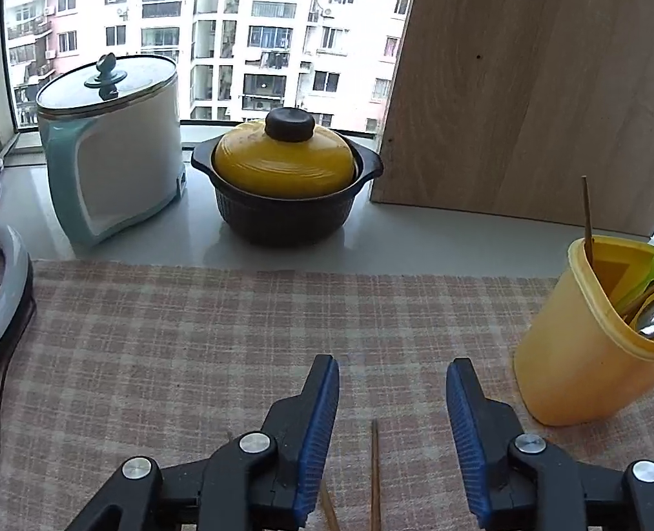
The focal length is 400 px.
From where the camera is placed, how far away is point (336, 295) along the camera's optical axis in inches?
14.92

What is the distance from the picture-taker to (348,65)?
1.685 feet

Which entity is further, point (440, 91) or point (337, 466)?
point (440, 91)

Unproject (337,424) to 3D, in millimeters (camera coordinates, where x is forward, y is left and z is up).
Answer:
(286, -5, -120)

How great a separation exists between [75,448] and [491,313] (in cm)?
40.5

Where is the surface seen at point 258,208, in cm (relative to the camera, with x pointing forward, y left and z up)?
(35.9, 6.3, 5.2)

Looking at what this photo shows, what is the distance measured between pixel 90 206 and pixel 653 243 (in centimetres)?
86.5

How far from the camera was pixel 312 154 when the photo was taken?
37.6 centimetres

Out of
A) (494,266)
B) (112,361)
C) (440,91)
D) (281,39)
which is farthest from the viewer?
(281,39)

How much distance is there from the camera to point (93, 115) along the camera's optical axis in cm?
30.3

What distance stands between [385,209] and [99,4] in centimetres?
51.2

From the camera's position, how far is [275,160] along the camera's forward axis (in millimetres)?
363

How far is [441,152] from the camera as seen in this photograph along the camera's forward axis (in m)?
0.462

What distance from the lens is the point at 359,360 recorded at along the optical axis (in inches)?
12.99

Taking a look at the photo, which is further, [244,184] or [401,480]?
[244,184]

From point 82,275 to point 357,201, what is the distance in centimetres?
33.7

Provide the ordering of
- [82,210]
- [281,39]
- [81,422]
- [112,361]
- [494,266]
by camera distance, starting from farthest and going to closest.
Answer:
[281,39] → [494,266] → [82,210] → [112,361] → [81,422]

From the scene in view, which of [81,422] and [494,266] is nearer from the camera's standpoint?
[81,422]

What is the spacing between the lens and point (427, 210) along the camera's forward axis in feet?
1.662

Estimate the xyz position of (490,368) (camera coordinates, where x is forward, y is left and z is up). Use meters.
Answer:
(0.334, -0.148, -0.096)

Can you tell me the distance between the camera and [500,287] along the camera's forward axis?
0.413m

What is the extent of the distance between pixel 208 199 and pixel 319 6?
291 mm

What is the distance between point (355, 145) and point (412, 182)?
0.305 ft
